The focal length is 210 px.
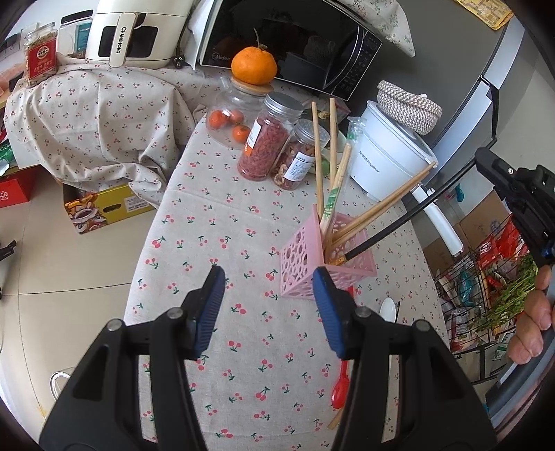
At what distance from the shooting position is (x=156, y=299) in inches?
7.80

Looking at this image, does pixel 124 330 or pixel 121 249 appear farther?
pixel 121 249

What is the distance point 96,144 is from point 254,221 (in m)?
0.40

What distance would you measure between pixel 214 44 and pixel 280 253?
40.9 cm

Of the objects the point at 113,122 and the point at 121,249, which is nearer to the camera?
the point at 113,122

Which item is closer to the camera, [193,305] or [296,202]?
[193,305]

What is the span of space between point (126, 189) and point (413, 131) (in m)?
0.74

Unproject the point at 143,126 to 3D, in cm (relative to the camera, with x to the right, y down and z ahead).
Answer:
(-28.3, -20.8, 39.2)

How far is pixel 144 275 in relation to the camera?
0.684 feet

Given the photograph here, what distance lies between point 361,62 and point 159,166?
62.5 cm

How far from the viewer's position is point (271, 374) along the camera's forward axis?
7.51 inches

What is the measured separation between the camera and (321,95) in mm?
574

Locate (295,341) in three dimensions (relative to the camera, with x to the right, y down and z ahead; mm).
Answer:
(32, 149, 225)

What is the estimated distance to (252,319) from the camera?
8.93 inches

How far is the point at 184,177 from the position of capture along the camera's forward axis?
309 millimetres

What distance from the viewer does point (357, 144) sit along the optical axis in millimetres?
444

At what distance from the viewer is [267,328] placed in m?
0.23

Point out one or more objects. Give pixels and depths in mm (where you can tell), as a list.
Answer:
- black chopstick (399, 225)
- pink basket (298, 263): 233 mm
- red spoon (340, 388): 190 mm
